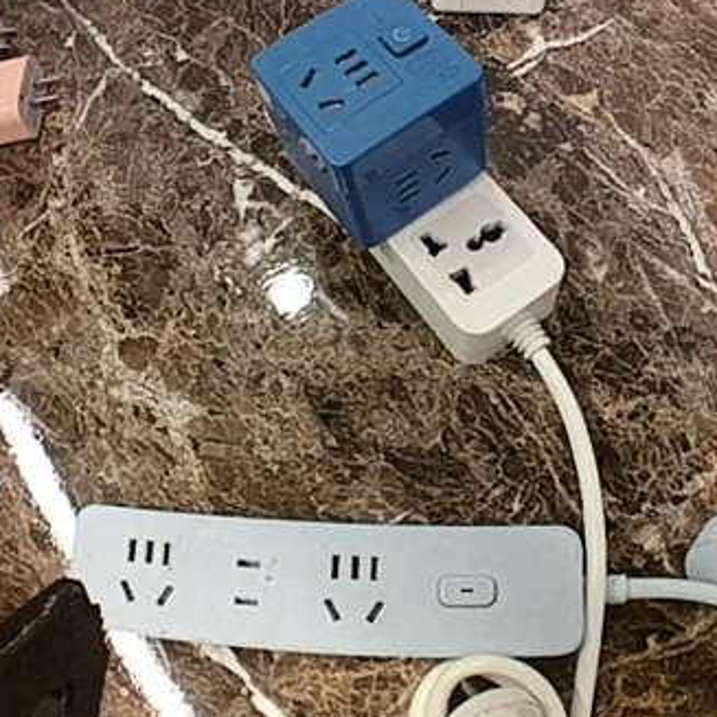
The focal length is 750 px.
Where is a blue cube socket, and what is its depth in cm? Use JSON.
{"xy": [373, 95], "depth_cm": 23.4}
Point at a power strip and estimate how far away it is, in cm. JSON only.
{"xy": [183, 577], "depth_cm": 22.5}
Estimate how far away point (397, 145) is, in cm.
23.4
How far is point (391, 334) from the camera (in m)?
0.294
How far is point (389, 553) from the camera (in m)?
0.229
